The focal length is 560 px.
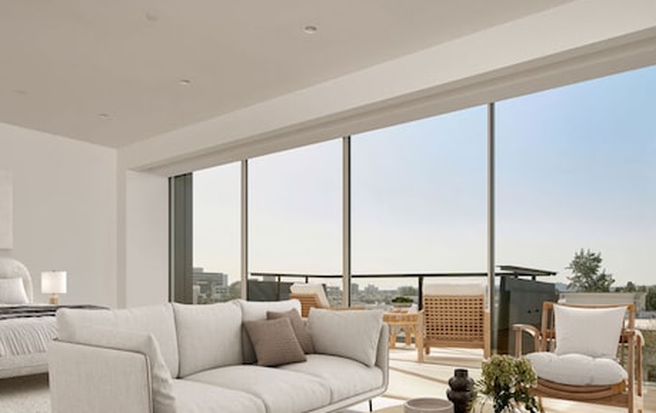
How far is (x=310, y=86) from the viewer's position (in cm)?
566

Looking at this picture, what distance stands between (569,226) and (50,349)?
4.33 m

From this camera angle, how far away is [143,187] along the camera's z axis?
26.7 feet

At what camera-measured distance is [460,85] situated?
4699 millimetres

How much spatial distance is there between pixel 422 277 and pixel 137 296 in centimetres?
412

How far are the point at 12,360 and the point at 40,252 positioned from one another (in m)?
3.21

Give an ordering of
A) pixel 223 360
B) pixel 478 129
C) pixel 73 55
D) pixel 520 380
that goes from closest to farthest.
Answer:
pixel 520 380, pixel 223 360, pixel 73 55, pixel 478 129

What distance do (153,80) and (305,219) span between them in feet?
8.53

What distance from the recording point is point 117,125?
6944 mm

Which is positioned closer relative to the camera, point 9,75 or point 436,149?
point 9,75

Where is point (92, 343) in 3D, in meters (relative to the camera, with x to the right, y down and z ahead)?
(-1.10, 0.64, 2.58)

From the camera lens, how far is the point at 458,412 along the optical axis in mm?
2519

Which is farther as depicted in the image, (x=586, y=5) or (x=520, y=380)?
(x=586, y=5)

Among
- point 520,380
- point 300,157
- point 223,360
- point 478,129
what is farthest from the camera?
point 300,157

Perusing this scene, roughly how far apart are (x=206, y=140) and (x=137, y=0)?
298 cm

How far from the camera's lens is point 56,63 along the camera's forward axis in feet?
16.4

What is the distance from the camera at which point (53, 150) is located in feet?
24.1

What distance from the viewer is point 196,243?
8434mm

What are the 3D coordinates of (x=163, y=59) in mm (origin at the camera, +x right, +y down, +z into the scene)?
(-1446, -1292, 4961)

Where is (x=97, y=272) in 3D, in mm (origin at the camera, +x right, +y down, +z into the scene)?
(-3206, 917, 7730)

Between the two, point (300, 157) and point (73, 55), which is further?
point (300, 157)

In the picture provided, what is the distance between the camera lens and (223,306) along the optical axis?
3608mm

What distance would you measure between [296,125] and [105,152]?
3640 millimetres
